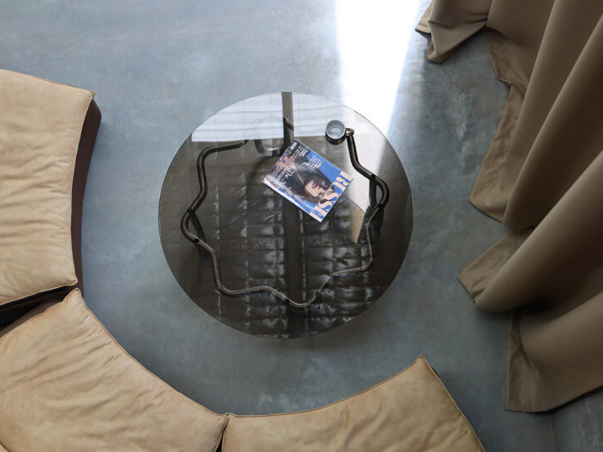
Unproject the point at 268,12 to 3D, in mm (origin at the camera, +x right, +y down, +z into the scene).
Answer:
(-181, -1169, 2696)

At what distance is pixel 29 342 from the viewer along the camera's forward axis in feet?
6.01

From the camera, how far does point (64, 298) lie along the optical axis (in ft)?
6.57

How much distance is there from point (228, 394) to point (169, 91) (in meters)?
1.53

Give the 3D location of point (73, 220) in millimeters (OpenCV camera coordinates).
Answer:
(-1004, -24, 2175)

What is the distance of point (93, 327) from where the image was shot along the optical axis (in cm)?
190

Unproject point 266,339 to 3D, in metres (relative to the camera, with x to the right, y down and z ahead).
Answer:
(-0.16, 0.51, 2.23)

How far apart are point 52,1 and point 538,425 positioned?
3.21 metres

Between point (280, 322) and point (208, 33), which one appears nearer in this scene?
point (280, 322)

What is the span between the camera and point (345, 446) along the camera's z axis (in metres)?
1.71

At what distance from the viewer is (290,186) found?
2063 mm

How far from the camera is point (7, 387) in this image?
177cm

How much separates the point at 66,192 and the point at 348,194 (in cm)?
120

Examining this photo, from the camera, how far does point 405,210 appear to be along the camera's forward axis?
2.08 metres

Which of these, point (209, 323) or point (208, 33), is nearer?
point (209, 323)

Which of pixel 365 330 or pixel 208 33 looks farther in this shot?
pixel 208 33

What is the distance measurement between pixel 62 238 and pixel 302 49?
152cm

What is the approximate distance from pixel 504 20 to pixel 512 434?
1887mm

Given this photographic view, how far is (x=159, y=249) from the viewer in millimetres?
2352

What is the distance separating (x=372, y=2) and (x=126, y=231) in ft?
5.87

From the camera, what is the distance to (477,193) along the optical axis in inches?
92.9
